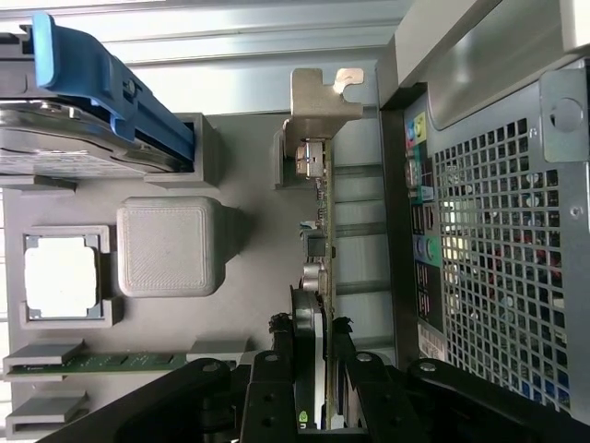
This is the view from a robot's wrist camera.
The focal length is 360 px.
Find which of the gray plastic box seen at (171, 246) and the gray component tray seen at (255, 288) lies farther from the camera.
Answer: The gray component tray
